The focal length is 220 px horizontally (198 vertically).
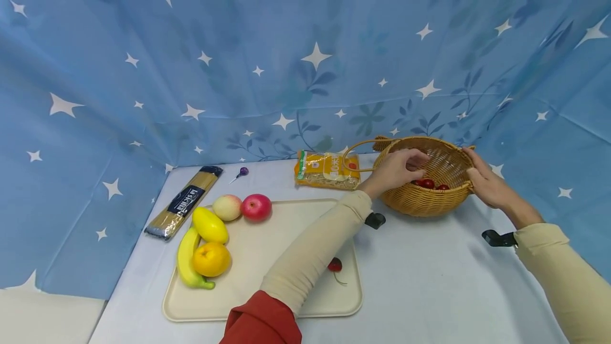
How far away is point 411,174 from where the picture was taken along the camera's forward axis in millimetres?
451

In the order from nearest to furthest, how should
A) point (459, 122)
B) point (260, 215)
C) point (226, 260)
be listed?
point (226, 260), point (260, 215), point (459, 122)

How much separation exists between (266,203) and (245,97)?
299 millimetres

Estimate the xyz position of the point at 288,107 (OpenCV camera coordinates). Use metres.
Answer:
(-0.034, -0.185, 0.585)

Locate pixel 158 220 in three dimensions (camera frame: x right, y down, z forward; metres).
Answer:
(-0.383, 0.145, 0.602)

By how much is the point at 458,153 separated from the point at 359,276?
0.415m

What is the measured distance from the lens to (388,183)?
0.433 meters

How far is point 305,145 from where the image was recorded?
28.85 inches

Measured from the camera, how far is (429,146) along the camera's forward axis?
631 mm

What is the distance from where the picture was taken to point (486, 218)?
0.571 meters

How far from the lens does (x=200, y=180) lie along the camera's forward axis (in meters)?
0.700

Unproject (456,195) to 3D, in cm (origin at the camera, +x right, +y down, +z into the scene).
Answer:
(33.8, 5.8, 49.2)

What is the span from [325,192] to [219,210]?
0.296 m

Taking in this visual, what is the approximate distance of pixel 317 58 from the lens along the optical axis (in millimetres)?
465

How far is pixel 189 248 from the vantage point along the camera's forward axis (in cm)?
52.9

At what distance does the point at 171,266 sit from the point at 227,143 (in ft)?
1.294

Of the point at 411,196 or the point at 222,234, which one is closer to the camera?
the point at 411,196

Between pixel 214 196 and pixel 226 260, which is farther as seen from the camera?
pixel 214 196

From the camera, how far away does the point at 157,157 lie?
0.695 meters

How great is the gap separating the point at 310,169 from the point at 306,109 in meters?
0.195

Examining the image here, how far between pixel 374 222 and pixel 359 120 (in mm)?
333

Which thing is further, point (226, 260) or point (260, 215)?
point (260, 215)

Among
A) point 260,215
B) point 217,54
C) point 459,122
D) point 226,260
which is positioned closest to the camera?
point 217,54
